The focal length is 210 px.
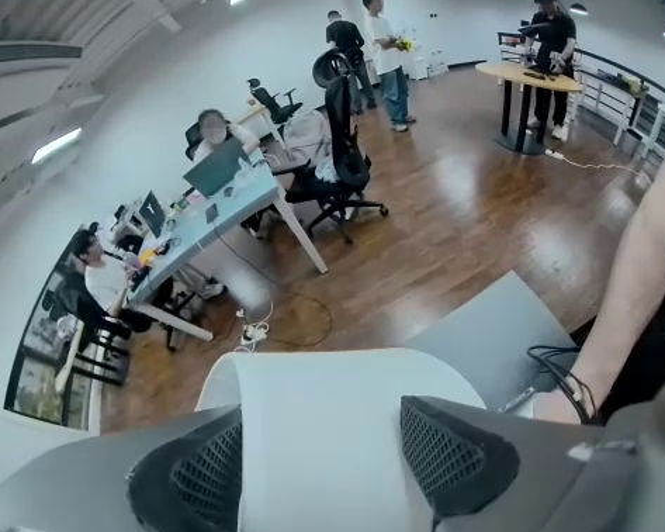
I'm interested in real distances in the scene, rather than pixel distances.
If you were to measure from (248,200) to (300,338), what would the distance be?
89.7cm

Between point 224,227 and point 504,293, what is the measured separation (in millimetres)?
1094

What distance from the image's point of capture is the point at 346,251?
1.61 m

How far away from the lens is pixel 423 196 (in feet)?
5.51

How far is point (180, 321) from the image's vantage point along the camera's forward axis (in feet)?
4.24

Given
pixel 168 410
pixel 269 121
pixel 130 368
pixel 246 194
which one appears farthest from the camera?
pixel 269 121

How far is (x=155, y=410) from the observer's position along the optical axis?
1.34 meters

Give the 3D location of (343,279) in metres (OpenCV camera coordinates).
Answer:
(0.079, 0.092, 1.477)

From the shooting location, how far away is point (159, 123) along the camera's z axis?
2.53 meters

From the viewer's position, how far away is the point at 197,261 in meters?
2.31

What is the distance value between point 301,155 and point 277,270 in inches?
35.71

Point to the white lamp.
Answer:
(336, 387)

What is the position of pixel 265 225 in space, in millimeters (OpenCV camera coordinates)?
(-690, -423, 2134)

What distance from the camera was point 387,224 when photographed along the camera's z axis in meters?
1.63

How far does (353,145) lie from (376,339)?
1171mm

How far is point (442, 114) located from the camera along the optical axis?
2.42m

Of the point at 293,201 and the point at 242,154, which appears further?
the point at 293,201

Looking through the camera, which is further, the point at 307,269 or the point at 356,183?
the point at 307,269
